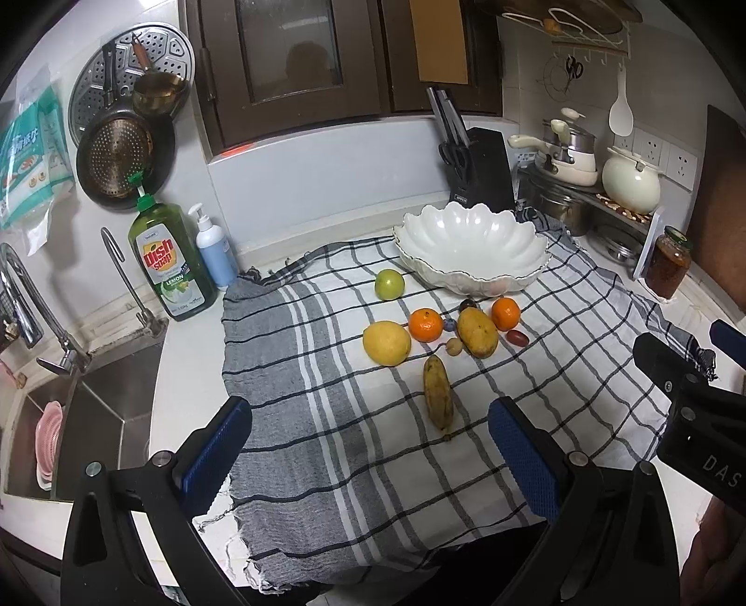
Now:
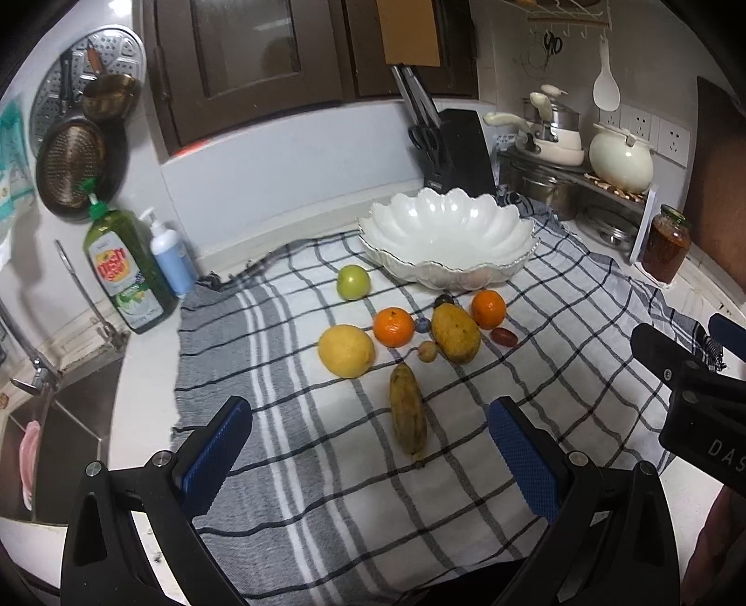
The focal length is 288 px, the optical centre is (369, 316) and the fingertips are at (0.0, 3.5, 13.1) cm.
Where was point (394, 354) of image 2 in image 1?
[425, 348]
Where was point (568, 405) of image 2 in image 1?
[569, 397]
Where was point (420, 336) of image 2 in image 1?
[447, 334]
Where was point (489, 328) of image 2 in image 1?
[505, 330]
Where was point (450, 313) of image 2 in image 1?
[474, 315]
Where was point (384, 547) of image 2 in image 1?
[417, 506]
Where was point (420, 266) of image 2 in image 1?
[450, 275]
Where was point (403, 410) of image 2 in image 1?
[436, 393]
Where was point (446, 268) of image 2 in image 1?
[472, 277]
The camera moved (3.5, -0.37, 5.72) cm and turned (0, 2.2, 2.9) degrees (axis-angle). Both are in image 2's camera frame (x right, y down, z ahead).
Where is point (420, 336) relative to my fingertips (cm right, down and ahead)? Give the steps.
In image 1: (447, 334)
Lens distortion: too large to triangulate
Depth by eye ≈ 34.0 cm
Right of the camera = (x - centre x) · depth / focal length = (420 - 369) · 34.0 / 288 = 6.0 cm
Down from the camera = (y - centre y) · depth / focal length = (336 - 316) · 34.0 / 288 = 2.4 cm
Offset = (right, down, depth) - fingertips = (6.0, 2.4, 34.0) - (0.0, 3.5, 13.1) = (6.0, -1.1, 20.9) cm
Between the fingers? no
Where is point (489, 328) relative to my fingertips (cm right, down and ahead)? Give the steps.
In image 1: (505, 330)
Lens distortion: small
Without the rotation = (505, 330) rotated by (0, -2.2, -2.9) degrees = (492, 323)
Disparity in y = 323 - 328 = -5 px, too small to triangulate
Depth by eye ≈ 32.7 cm
Right of the camera ≈ 14.6 cm
Down from the camera ≈ 1.5 cm
Offset = (right, down, depth) - fingertips = (14.6, 1.5, 32.7) - (0.0, 3.5, 13.1) = (14.6, -2.0, 19.6) cm
Between the fingers? no
